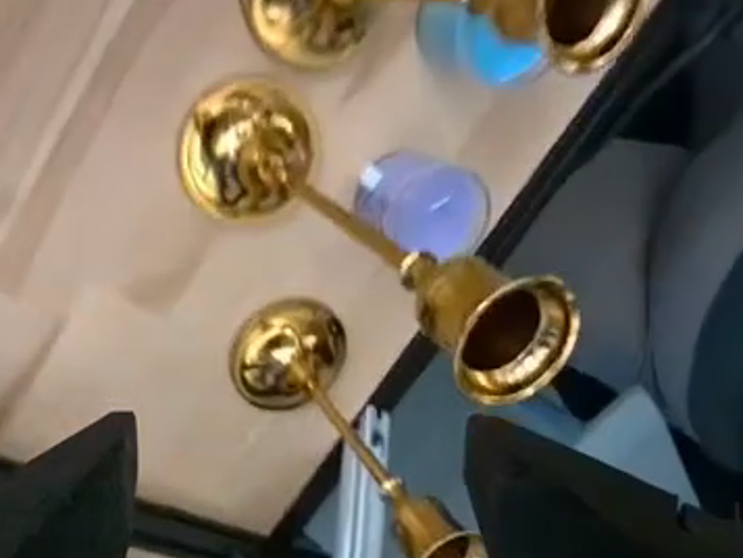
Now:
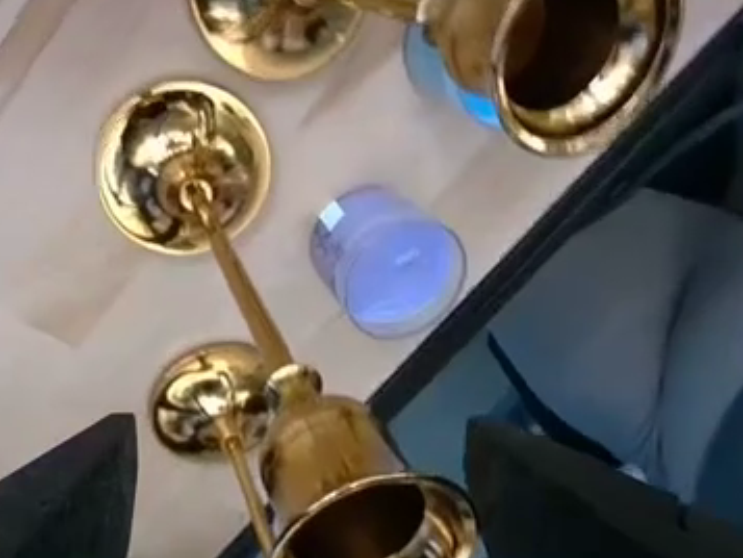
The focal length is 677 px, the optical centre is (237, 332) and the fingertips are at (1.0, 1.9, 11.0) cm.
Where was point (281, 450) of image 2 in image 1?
[433, 301]
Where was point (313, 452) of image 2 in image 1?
[454, 295]
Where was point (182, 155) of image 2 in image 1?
[251, 140]
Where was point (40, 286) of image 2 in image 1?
[135, 265]
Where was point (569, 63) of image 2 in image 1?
[579, 13]
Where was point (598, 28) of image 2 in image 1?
out of view
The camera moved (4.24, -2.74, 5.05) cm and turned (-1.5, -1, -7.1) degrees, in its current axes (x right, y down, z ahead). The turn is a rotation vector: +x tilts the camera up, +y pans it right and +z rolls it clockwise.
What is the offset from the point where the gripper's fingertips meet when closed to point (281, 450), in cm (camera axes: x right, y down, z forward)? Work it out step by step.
Same point in image 1: (433, 301)
Lens distortion: small
Corrected for the turn = (433, 301) rotated by (1.5, 1, 7.1) degrees = (450, 308)
Shift in x = 450 - 281 = 169 px
Pixels from centre = 450 - 237 = 213 px
Depth = (focal length * move right - pixels from centre * move ahead) / shift = (677 * 4.24 - 213 * 5.05) / 169 = (2870.48 - 1075.65) / 169 = 1794.83 / 169 = 10.6 cm
Right of the camera = (x - centre x) * depth / focal length = (281 - 237) * 10.6 / 677 = 0.7 cm
Down from the camera = (y - centre y) * depth / focal length = (450 - 332) * 10.6 / 677 = 1.8 cm
From the fingertips = (right, down, depth) - fingertips = (0.7, 1.8, 10.6) - (1.0, 1.9, 11.0) = (-0.3, -0.1, -0.4) cm
Between the fingers? yes
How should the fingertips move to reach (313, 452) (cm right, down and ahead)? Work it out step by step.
Same point in image 1: (454, 295)
Lens distortion: small
Corrected for the turn = (454, 295) rotated by (1.5, 1, 7.1) degrees = (471, 305)
Shift in x = 471 - 313 = 158 px
Pixels from centre = 471 - 237 = 234 px
Depth = (focal length * move right - pixels from centre * move ahead) / shift = (677 * 4.24 - 234 * 5.05) / 158 = (2870.48 - 1181.7) / 158 = 1688.78 / 158 = 10.7 cm
Right of the camera = (x - centre x) * depth / focal length = (313 - 237) * 10.7 / 677 = 1.2 cm
Down from the camera = (y - centre y) * depth / focal length = (452 - 332) * 10.7 / 677 = 1.9 cm
From the fingertips = (right, down, depth) - fingertips = (1.2, 1.9, 10.7) - (1.0, 1.9, 11.0) = (0.2, 0.0, -0.3) cm
Between the fingers? yes
